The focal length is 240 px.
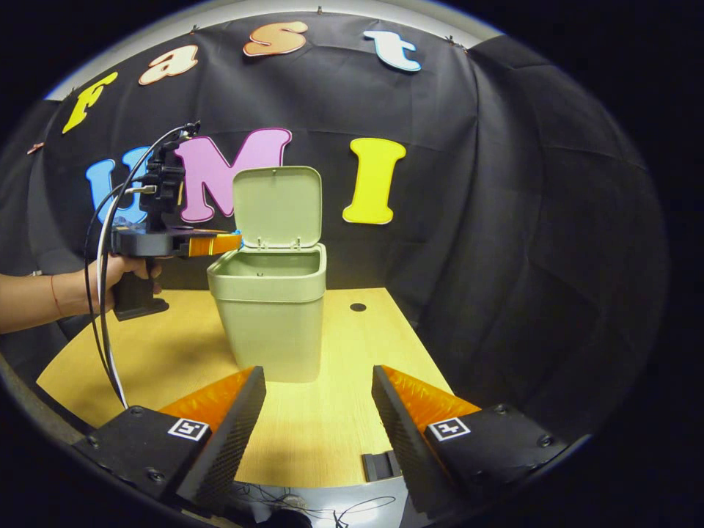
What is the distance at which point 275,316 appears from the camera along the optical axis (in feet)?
1.11

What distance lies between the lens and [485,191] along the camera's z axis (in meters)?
0.61

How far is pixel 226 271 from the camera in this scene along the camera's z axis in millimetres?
403

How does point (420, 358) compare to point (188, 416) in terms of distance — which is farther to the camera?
point (420, 358)

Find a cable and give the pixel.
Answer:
(103,323)

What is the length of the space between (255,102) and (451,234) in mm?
751

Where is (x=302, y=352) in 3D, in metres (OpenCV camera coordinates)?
(-0.082, 0.173, 0.376)

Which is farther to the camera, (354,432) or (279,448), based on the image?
(354,432)

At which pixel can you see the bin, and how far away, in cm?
(270, 315), 33.9 cm

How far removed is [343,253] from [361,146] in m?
0.38

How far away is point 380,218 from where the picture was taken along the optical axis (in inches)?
27.57

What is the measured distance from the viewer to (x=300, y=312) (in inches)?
13.44

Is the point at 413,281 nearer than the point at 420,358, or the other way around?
the point at 420,358

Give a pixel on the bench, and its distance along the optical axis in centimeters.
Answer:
(318, 433), 29.6 centimeters

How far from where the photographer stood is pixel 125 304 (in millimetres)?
166

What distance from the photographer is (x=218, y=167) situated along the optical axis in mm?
522

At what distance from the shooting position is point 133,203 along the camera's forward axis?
18.70 inches

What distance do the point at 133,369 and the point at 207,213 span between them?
1.777 ft

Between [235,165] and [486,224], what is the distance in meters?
0.75

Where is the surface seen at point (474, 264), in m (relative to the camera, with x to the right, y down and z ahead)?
(0.404, -0.003, 0.704)
